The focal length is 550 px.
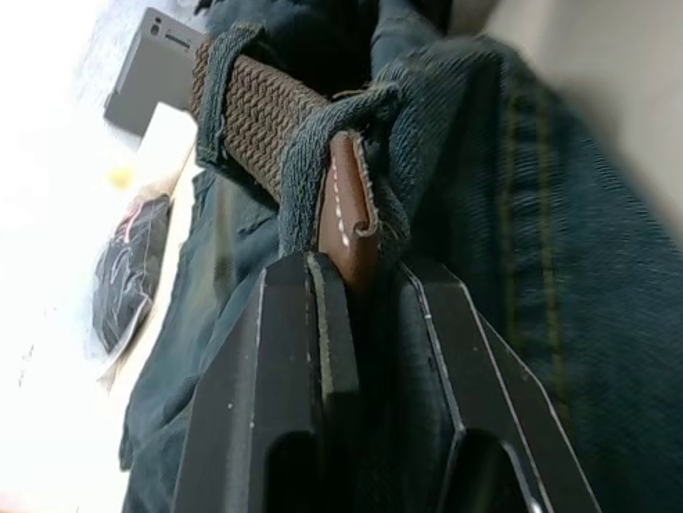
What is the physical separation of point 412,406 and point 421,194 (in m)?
0.047

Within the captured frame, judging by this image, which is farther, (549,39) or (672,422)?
(549,39)

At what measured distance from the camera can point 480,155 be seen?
0.112 metres

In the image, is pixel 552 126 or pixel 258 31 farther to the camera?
pixel 258 31

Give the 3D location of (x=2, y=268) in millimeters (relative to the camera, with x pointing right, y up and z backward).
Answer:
(-409, -14, -626)

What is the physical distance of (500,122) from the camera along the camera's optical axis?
114 mm

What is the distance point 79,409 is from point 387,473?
0.610 m

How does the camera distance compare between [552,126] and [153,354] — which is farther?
[153,354]

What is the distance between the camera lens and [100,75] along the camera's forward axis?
2.739 ft

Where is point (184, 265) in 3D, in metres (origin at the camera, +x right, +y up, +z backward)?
(-0.130, -0.007, -0.442)

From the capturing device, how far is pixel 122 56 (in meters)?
0.875

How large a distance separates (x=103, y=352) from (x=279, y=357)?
63.9 centimetres

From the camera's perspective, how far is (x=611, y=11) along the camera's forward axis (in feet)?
0.416

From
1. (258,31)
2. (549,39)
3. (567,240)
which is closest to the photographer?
(567,240)

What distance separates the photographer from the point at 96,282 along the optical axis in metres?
0.672

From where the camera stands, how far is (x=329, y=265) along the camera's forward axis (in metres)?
0.087

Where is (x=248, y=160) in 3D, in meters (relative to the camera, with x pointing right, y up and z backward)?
(-0.029, 0.030, -0.167)

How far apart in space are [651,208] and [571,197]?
0.047 feet

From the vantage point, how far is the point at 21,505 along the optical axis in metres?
0.515

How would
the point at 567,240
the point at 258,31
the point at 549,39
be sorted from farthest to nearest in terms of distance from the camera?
the point at 258,31, the point at 549,39, the point at 567,240

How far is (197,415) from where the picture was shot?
0.061m

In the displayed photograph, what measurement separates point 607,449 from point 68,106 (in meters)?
0.866

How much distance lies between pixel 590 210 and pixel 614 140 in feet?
0.059
